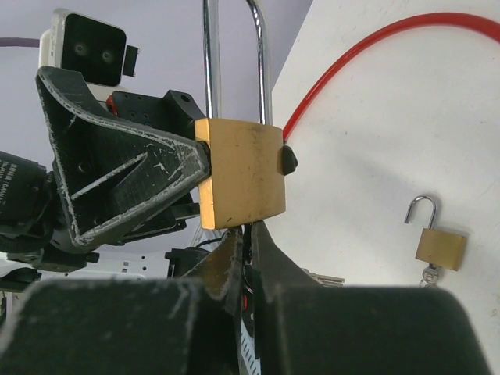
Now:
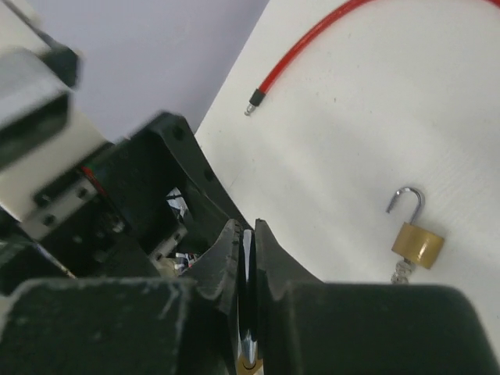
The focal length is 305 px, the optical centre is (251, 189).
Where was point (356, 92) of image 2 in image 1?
[364, 123]
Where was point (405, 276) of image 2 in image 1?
[433, 282]
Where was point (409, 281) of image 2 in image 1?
[438, 286]
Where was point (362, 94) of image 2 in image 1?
[369, 123]
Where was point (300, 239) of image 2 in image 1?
[328, 265]
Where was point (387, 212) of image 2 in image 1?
[406, 222]
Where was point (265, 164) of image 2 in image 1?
[290, 201]
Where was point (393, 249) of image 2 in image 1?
[417, 257]
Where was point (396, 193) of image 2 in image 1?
[412, 203]
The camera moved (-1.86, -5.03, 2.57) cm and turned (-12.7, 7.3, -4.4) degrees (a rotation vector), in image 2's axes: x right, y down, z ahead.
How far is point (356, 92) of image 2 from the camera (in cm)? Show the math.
Match in image 1: (364, 123)
Lens distortion: small
Without the rotation = (364, 123) rotated by (12.7, -7.3, 4.4) degrees = (335, 60)
Parallax in y = 60 - 92 = -32 px
Pixels from centre = 60 - 189 = -129 px
Depth = (focal length × move down - pixels from centre × move ahead) / parallax = (305 × (-5.03) - (-129) × 2.57) / (-32) = (-1534.15 - (-331.53)) / (-32) = -1202.62 / (-32) = 37.6 cm
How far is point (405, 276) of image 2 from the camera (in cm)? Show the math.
Match in image 1: (433, 282)
Lens distortion: small
Without the rotation = (433, 282) rotated by (12.7, -7.3, 4.4) degrees = (373, 219)
Parallax in y = 219 - 276 = -57 px
Pixels from centre = 219 - 189 = 30 px
Depth = (focal length × move down - pixels from centre × move ahead) / parallax = (305 × (-5.03) - 30 × 2.57) / (-57) = (-1534.15 - 77.1) / (-57) = -1611.25 / (-57) = 28.3 cm
